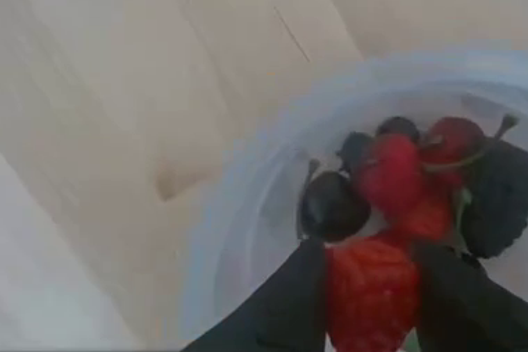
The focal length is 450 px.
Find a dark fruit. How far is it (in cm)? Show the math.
Position in the image: (335, 209)
Endpoints: (305, 231), (353, 189)
Span in pixels = sqrt((353 - 305)^2 + (231 - 189)^2) = 64 px
Physical span: about 2.1 cm
Depth = focal length * physical span / span in pixels = 450 * 2.1 / 64 = 14.8 cm
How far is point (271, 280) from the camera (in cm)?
8.1
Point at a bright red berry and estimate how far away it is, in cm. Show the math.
Position in the image: (391, 177)
Endpoints: (368, 149), (418, 199)
Span in pixels = sqrt((418 - 368)^2 + (199 - 149)^2) = 71 px
Physical span: about 2.3 cm
Depth = focal length * physical span / span in pixels = 450 * 2.3 / 71 = 14.6 cm
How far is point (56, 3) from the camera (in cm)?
16.2
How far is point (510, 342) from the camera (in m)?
0.06
